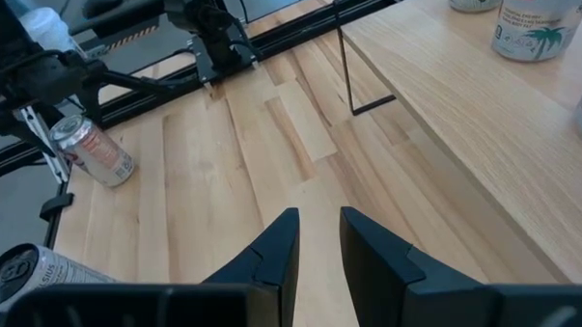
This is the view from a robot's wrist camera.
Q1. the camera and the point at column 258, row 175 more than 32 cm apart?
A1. yep

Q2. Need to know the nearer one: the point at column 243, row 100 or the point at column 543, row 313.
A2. point at column 543, row 313

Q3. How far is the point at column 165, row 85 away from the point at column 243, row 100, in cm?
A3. 17.9

